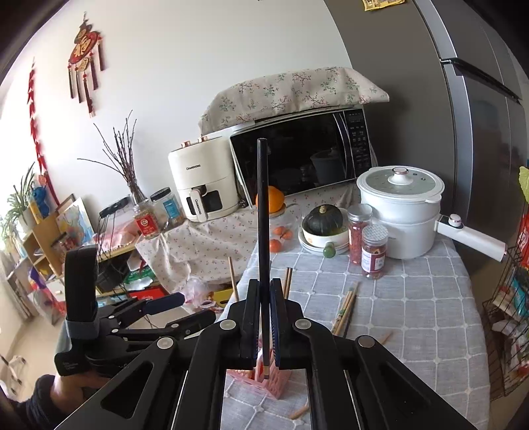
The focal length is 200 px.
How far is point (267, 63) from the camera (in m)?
0.67
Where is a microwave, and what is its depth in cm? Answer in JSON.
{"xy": [318, 148], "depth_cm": 58.5}
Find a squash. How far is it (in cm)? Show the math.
Location: (324, 220)
Edge pixels: (304, 220), (343, 220)
Size in pixels = 343 - 304 = 39 px
Physical size ≈ 10.7 cm
Distance from the camera = focal length * physical size / size in pixels = 200 * 10.7 / 39 = 54.9 cm
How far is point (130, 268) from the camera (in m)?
0.85
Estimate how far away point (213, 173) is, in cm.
66.5
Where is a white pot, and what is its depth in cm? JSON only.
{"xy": [403, 197], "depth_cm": 33.7}
